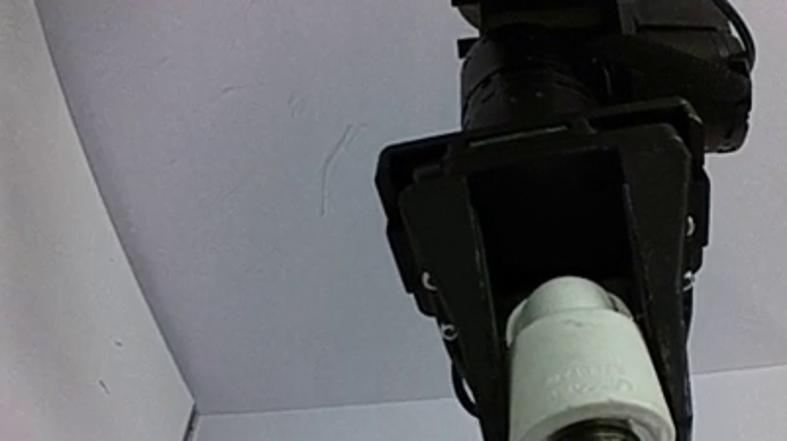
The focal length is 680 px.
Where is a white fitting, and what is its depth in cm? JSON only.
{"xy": [583, 367], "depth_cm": 14.2}
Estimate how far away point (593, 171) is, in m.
0.184
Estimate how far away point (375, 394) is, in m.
0.939
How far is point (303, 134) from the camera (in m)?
0.683
